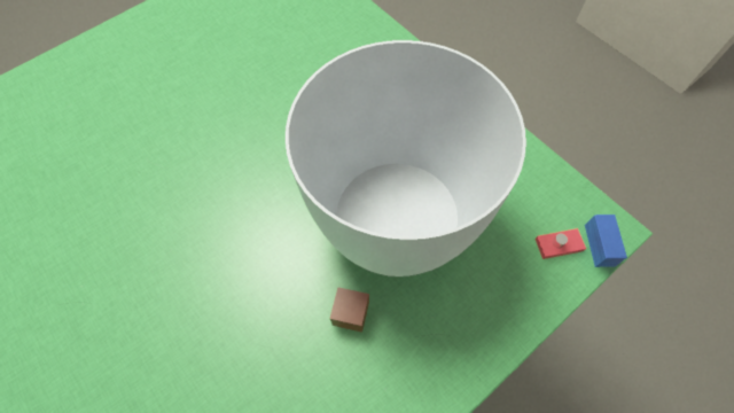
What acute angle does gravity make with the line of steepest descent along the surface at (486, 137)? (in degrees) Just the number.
6
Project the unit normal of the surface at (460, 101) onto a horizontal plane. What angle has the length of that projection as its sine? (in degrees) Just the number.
85
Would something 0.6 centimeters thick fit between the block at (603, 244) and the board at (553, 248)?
Yes.
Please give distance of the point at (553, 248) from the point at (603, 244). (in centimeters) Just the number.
6.3
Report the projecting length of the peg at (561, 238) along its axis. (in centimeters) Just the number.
1.6
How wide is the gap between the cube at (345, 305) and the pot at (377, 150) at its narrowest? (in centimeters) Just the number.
2.8
